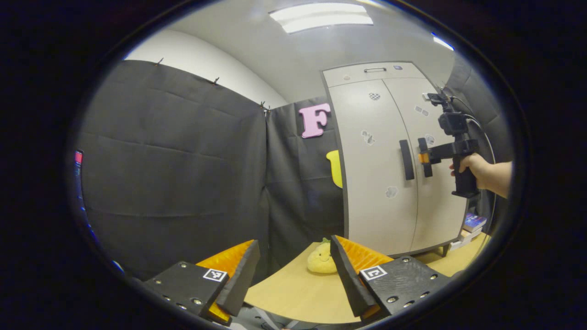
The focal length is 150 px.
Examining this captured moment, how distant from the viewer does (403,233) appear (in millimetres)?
368

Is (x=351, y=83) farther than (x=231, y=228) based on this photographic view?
No

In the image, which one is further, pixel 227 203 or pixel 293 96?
pixel 293 96

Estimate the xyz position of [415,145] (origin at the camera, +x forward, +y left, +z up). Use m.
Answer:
(0.385, -0.443, 0.092)

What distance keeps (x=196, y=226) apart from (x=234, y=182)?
427mm

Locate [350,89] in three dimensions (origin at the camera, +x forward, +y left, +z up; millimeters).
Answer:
(523, -255, 392)

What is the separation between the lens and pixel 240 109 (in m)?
1.107

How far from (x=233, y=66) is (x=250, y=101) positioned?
1.027 meters

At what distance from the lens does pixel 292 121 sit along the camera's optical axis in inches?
50.90

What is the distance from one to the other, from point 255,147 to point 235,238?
82.5cm

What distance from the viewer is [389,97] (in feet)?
1.435

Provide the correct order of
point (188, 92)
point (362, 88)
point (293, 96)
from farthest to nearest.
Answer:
point (293, 96), point (188, 92), point (362, 88)

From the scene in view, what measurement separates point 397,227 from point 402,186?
6.72 inches

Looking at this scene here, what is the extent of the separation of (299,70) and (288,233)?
8.766ft

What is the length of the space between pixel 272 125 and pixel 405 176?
1.204 m

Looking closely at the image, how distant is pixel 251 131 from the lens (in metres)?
1.185

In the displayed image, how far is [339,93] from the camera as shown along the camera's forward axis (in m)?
0.545

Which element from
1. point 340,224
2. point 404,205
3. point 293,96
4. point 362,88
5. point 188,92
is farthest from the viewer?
point 293,96

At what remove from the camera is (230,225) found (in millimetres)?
842

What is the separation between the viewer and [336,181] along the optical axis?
1080 mm

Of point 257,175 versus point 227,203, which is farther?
point 257,175

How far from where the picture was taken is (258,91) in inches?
78.00

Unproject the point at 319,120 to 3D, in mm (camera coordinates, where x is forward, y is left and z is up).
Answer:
(1189, -235, 463)
